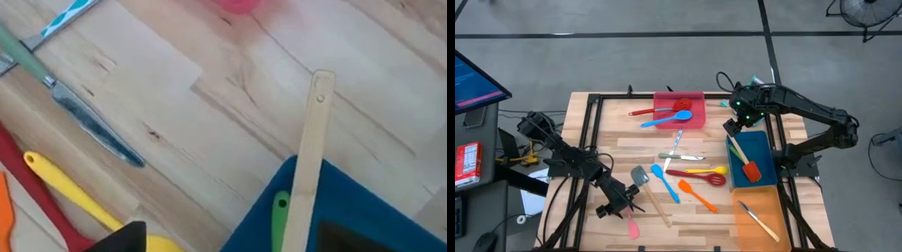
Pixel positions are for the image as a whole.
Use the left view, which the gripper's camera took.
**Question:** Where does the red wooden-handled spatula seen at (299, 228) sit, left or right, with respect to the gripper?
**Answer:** right

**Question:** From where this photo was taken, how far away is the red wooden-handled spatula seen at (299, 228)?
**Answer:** about 25.8 cm

